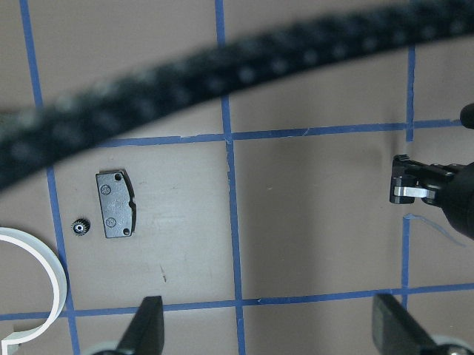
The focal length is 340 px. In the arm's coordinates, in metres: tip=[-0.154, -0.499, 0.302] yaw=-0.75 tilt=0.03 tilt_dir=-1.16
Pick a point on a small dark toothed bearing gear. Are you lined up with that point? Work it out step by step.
Small dark toothed bearing gear: pixel (81, 225)
Spot straight below the gripper: (242, 192)
Offset right in the picture ≈ -0.218 m
Offset up in the picture ≈ -0.039 m
Picture right, in the arm's axes = (cos(yaw), sin(yaw)) = (cos(-0.75), sin(-0.75)) = (0.732, -0.682)
Picture up, in the arm's axes = (-sin(yaw), cos(yaw)) = (0.682, 0.732)
Move = offset right × picture right + offset up × picture up = -0.218 × (0.732, -0.682) + (-0.039) × (0.682, 0.732) = (-0.186, 0.120) m
Target = tip + move = (-0.154, -0.499) + (-0.186, 0.120) = (-0.340, -0.379) m
Length of the move = √((-0.186)² + 0.120²) = 0.221 m
Lined up (within 0.02 m)? 0.221 ≥ 0.02, so no
